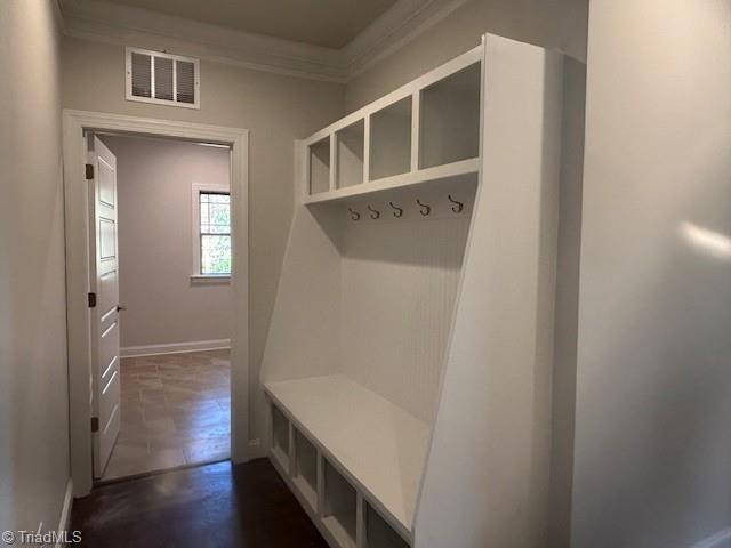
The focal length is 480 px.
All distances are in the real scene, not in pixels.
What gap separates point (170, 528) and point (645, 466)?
217cm

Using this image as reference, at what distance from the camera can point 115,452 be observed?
10.4 feet

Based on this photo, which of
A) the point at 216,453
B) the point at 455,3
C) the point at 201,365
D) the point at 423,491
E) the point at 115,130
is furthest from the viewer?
the point at 201,365

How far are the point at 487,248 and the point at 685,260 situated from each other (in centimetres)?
83

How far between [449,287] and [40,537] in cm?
187

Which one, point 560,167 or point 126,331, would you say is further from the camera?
point 126,331

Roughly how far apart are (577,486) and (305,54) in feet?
9.20

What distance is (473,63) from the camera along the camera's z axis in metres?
1.64

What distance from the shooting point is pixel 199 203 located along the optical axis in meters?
5.98

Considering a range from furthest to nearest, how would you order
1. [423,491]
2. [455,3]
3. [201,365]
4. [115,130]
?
[201,365] → [115,130] → [455,3] → [423,491]

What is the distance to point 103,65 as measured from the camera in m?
2.64

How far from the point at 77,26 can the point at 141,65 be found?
0.34 metres

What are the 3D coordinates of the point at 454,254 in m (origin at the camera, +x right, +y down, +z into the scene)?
(0.41, -0.09, 2.19)

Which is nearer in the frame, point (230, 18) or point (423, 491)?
point (423, 491)

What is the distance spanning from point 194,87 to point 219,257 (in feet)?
11.7

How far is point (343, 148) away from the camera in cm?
269

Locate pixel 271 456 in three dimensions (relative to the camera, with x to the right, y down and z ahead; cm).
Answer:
(-61, 117, 308)

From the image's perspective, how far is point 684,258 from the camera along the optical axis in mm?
1811

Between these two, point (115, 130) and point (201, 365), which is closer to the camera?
point (115, 130)

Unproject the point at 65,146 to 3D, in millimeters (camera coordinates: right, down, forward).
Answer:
(-1597, -678, 2553)

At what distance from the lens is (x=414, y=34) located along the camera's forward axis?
8.51 ft

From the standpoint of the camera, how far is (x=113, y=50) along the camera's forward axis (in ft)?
8.71

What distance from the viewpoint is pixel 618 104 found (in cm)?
163
